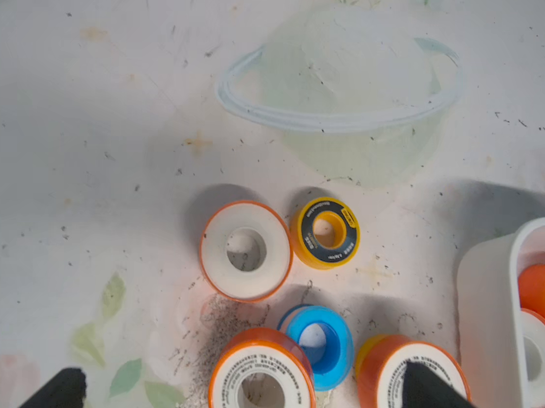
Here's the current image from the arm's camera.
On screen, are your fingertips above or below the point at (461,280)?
below
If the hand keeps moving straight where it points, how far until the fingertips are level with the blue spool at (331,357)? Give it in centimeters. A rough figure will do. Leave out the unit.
11
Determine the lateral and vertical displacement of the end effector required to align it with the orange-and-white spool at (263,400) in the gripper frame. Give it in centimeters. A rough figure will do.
2 to the right; 15 down
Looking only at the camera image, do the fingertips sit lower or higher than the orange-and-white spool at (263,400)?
higher
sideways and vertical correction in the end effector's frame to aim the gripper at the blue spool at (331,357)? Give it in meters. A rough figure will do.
0.07 to the right; 0.14 down
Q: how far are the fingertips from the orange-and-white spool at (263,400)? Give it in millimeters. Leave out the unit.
178
